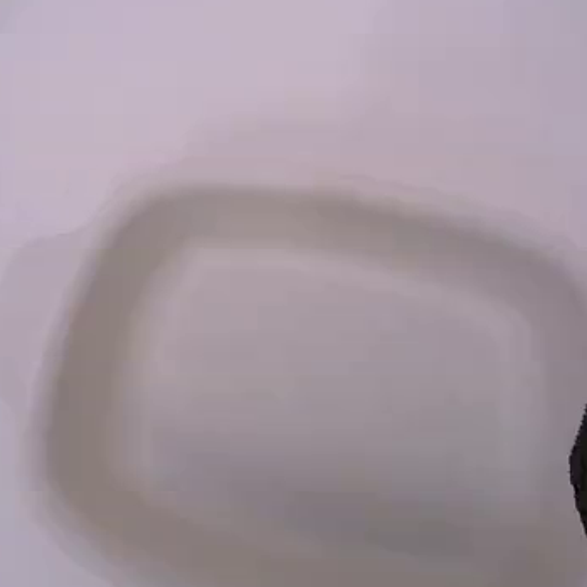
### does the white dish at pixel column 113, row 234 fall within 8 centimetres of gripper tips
no

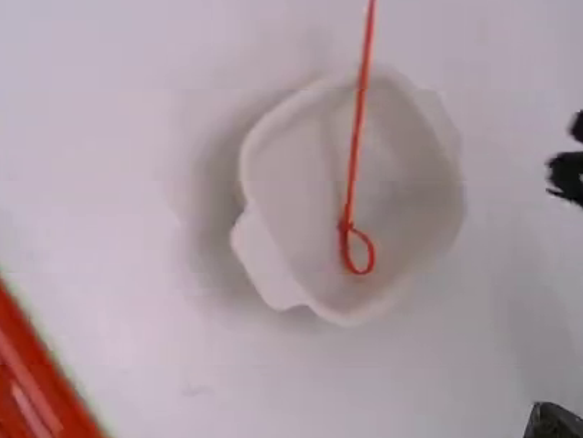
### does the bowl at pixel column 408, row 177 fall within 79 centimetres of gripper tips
yes

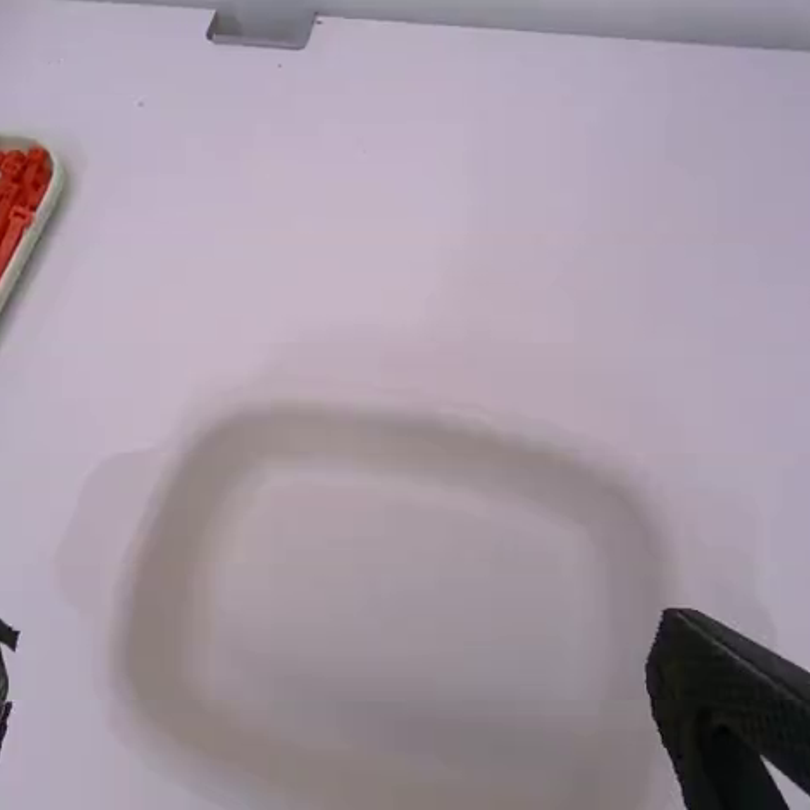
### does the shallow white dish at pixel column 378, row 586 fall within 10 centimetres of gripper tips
no

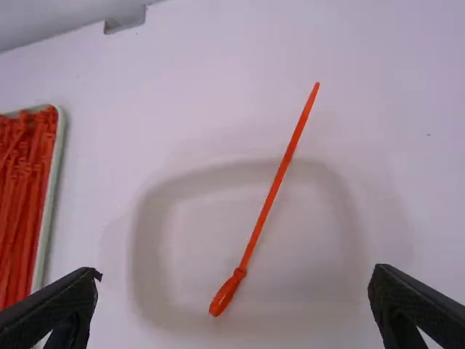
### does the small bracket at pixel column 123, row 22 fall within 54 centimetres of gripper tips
yes

